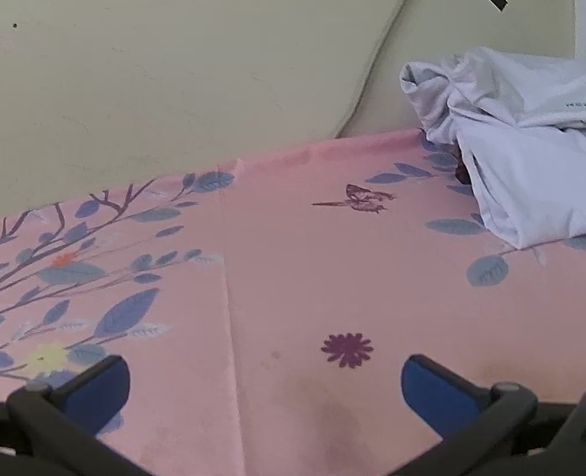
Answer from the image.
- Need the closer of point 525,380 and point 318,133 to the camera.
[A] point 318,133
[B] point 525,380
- B
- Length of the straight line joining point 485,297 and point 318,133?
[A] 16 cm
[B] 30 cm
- B
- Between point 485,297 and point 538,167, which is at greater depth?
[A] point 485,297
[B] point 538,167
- B
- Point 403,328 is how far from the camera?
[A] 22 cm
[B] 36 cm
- A
